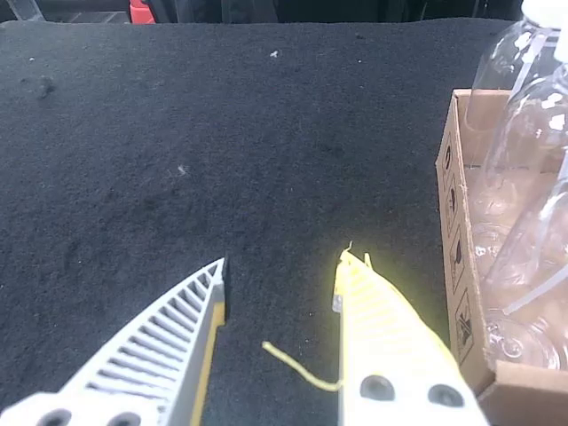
i need the depth for pixel column 194, row 170 -> 28.4cm
Okay, pixel column 295, row 103 versus pixel column 369, row 144: which one's closer to the camera? -> pixel column 369, row 144
Is pixel column 515, row 83 at a shallower depth than pixel column 472, row 99? -> yep
Give me the range from the camera to pixel column 296, row 199. -> 25.3cm
Where along the depth axis is pixel column 343, row 227, counting from the camera? -> 23.4cm
How far would I have to move to get from pixel column 369, row 144 to pixel column 295, row 103 in a straight line? -> 7.5cm
